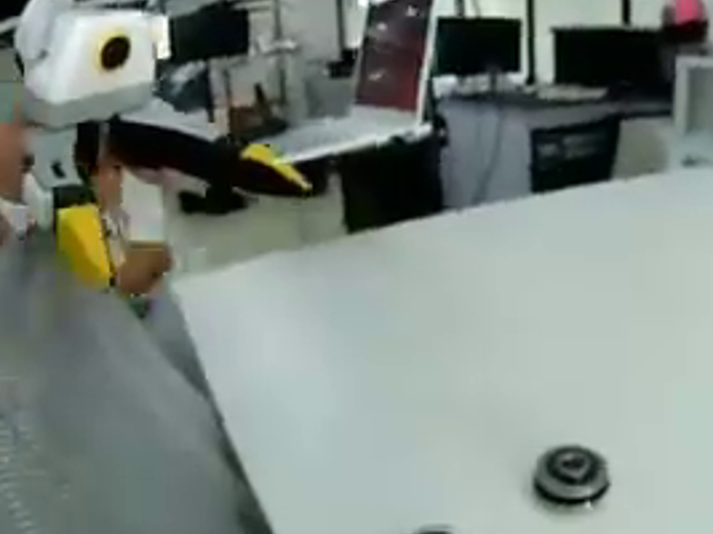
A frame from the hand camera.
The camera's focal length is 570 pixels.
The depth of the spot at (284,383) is 39 cm.
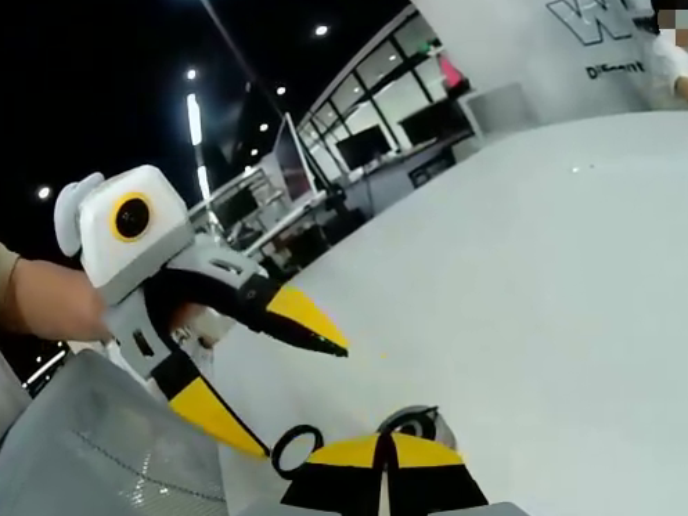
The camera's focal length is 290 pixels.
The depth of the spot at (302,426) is 20 cm.
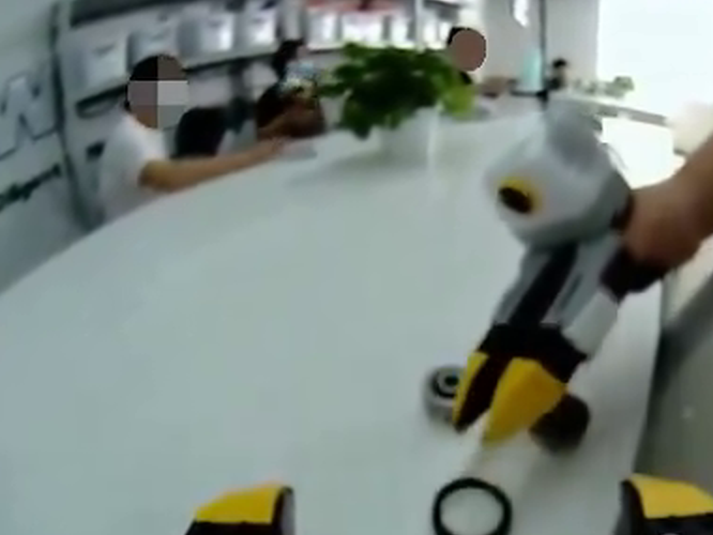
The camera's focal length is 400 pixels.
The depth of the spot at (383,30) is 297 cm.
